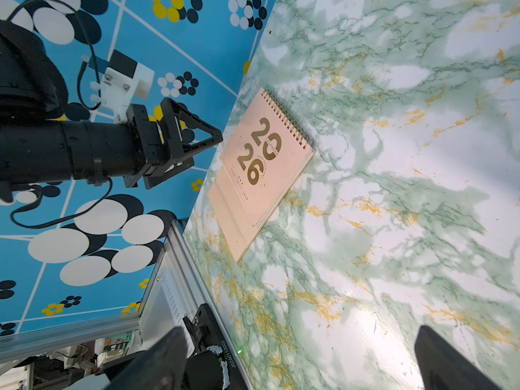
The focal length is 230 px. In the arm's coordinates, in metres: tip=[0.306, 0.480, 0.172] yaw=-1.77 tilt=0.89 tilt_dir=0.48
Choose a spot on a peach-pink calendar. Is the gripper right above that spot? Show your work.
Peach-pink calendar: pixel (261, 163)
Spot straight below the gripper: (400, 292)
Error right in the picture ≈ -0.175 m
Error up in the picture ≈ 0.152 m
Picture right, in the arm's axes = (cos(yaw), sin(yaw)) = (cos(-1.77), sin(-1.77)) = (-0.198, -0.980)
Picture up, in the arm's axes = (-sin(yaw), cos(yaw)) = (0.980, -0.198)
Move = error right × picture right + error up × picture up = -0.175 × (-0.198, -0.980) + 0.152 × (0.980, -0.198) = (0.184, 0.141) m
New position = tip + move = (0.306, 0.480) + (0.184, 0.141) = (0.490, 0.621) m
Distance to move = √(0.184² + 0.141²) = 0.232 m
Lined up (within 0.02 m)? 0.232 ≥ 0.02, so no
